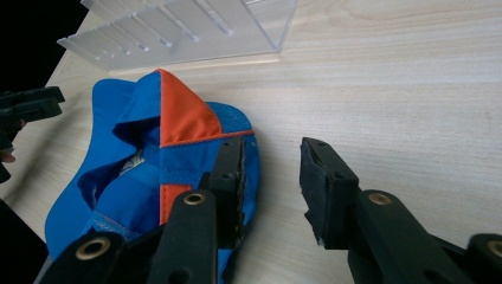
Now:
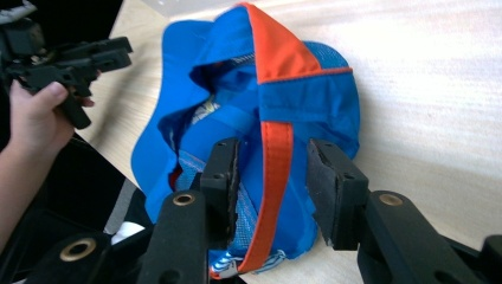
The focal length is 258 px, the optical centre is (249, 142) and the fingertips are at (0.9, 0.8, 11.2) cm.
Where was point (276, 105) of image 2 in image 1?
[176, 168]
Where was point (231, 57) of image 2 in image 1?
[151, 116]
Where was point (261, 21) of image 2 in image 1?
[170, 88]
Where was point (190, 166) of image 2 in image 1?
[102, 227]
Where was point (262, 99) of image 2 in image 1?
[162, 163]
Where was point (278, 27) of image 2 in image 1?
[188, 94]
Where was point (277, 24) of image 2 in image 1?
[188, 90]
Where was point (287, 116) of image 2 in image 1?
[186, 178]
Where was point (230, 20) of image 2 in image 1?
[150, 83]
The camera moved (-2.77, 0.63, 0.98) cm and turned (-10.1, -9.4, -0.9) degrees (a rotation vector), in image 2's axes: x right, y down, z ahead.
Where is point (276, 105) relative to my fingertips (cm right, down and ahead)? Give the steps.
Match in image 1: (176, 168)
Lens distortion: small
Without the rotation = (176, 168) rotated by (10.1, 9.4, 0.9) degrees = (220, 121)
Disparity in x = 220 - 276 = -56 px
Pixels from centre = 220 - 249 = -29 px
Depth = (focal length * move right - pixels from centre * move ahead) / disparity = (258 * (-2.77) - (-29) * 0.98) / (-56) = (-714.66 - (-28.42)) / (-56) = -686.24 / (-56) = 12.3 cm
Right of the camera = (x - centre x) * depth / focal length = (276 - 249) * 12.3 / 258 = 1.3 cm
Down from the camera = (y - centre y) * depth / focal length = (105 - 142) * 12.3 / 258 = -1.8 cm
From the fingertips = (right, down, depth) - fingertips = (1.3, -1.8, 12.3) - (0.9, 0.8, 11.2) = (0.4, -2.6, 1.1) cm
Between the fingers? no
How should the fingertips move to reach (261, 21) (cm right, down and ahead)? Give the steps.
Match in image 1: (170, 88)
Lens distortion: small
Without the rotation = (170, 88) rotated by (10.1, 9.4, 0.9) degrees = (213, 40)
Disparity in x = 213 - 261 = -48 px
Pixels from centre = 213 - 249 = -36 px
Depth = (focal length * move right - pixels from centre * move ahead) / disparity = (258 * (-2.77) - (-36) * 0.98) / (-48) = (-714.66 - (-35.28)) / (-48) = -679.38 / (-48) = 14.2 cm
Right of the camera = (x - centre x) * depth / focal length = (261 - 249) * 14.2 / 258 = 0.7 cm
Down from the camera = (y - centre y) * depth / focal length = (21 - 142) * 14.2 / 258 = -6.7 cm
From the fingertips = (right, down, depth) - fingertips = (0.7, -6.7, 14.2) - (0.9, 0.8, 11.2) = (-0.2, -7.5, 3.0) cm
Between the fingers? no
